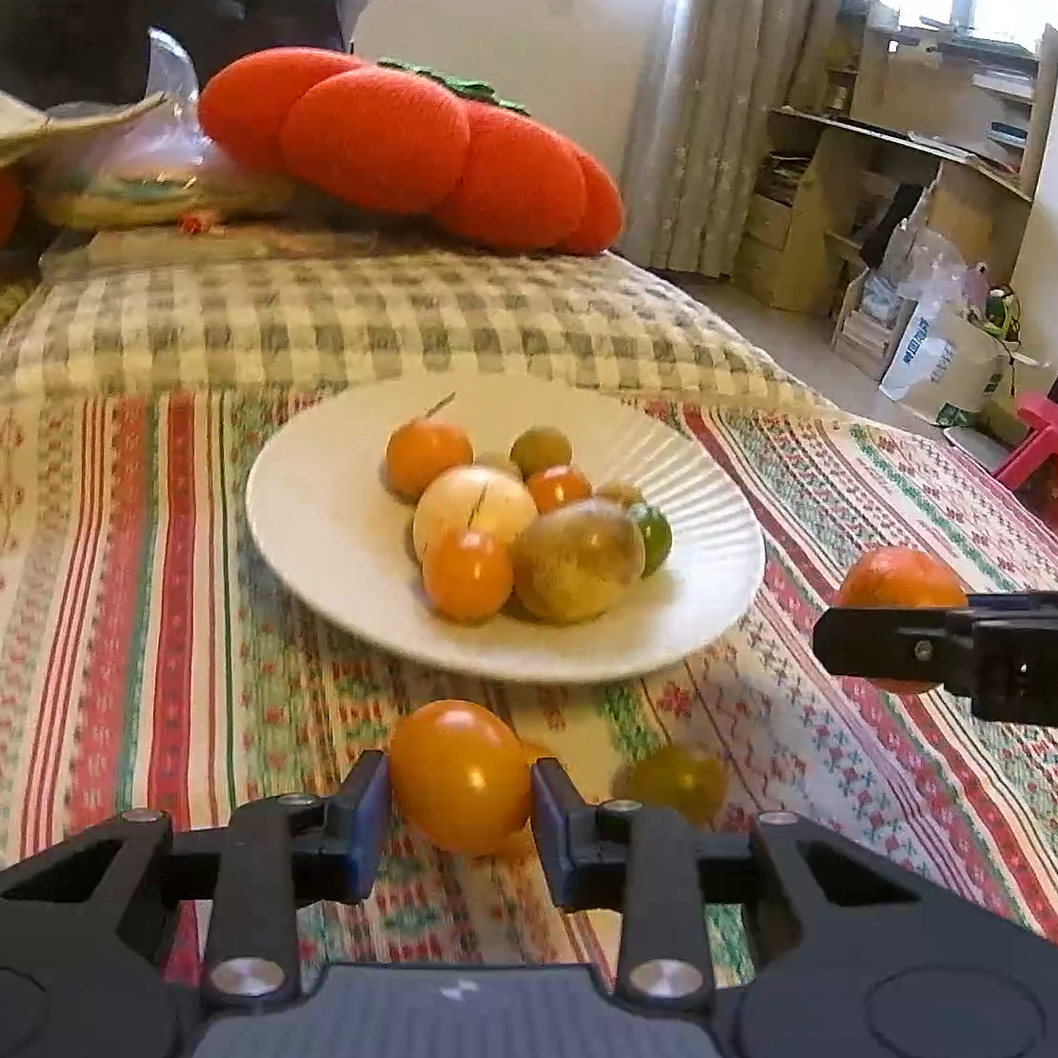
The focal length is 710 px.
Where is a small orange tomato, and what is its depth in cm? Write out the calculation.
Position in the image: (457, 773)
Opposite edges: (448, 851), (470, 703)
Size in pixels = sqrt((470 - 448)^2 + (851 - 703)^2) = 150 px
True size ≈ 3.2 cm
Depth = focal length * true size / size in pixels = 710 * 3.2 / 150 = 15.1 cm
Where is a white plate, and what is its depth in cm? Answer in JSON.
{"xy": [329, 548], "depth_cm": 26.8}
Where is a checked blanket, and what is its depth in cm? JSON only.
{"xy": [338, 329], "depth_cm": 37.1}
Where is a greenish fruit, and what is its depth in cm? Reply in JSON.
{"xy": [678, 781], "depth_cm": 21.2}
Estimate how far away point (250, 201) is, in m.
0.495
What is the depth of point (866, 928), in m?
0.060
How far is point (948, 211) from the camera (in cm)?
130.6
